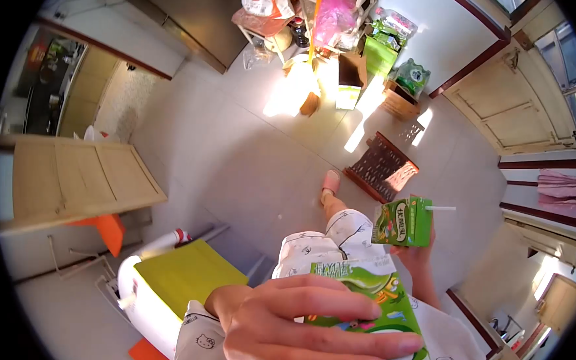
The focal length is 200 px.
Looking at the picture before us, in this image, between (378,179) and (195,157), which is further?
(195,157)

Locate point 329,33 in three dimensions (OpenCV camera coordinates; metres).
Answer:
(0.175, -0.658, 0.714)

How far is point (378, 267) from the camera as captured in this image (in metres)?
0.127

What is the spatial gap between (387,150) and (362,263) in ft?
3.090

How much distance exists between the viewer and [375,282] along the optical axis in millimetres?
113

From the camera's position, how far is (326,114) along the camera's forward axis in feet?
4.072

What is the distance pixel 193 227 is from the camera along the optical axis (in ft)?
4.983

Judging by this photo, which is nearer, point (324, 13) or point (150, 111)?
point (324, 13)

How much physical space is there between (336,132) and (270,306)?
4.111 ft

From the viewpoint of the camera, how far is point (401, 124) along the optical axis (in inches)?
44.87

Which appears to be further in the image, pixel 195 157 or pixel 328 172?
pixel 195 157

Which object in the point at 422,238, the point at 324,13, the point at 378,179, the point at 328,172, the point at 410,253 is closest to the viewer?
the point at 422,238

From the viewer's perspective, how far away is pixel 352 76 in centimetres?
102.4

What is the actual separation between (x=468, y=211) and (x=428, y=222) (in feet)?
4.120

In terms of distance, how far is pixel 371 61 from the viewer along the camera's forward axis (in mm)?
1032

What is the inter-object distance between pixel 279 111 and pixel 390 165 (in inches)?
32.20

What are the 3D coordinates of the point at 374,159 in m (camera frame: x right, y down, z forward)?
(0.437, -0.101, 0.948)

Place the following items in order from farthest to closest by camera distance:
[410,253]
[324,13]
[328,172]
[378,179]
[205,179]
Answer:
1. [205,179]
2. [328,172]
3. [378,179]
4. [324,13]
5. [410,253]

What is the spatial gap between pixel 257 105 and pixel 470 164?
158.9 centimetres

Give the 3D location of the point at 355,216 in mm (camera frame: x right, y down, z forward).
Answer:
(215, 117, 615)

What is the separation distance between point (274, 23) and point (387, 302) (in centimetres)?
119.6

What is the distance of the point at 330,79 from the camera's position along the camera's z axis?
118.2 centimetres

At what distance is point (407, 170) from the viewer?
2.990 ft
